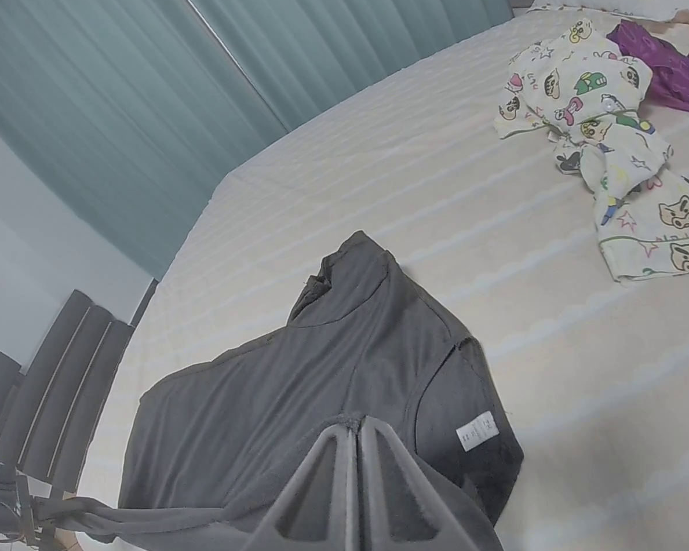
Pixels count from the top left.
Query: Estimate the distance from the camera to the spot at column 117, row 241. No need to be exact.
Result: The camera is 198 cm from the spot at column 117, row 241.
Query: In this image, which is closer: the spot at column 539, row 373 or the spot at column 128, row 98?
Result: The spot at column 539, row 373.
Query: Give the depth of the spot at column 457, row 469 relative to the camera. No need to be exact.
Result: 20 cm or so.
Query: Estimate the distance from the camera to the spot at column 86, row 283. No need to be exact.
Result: Around 173 cm.
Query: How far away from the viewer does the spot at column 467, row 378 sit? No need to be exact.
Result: Its depth is about 24 cm.
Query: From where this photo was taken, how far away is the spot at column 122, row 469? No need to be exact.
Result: Looks like 41 cm.
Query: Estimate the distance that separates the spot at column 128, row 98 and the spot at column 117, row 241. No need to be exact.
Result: ~113 cm
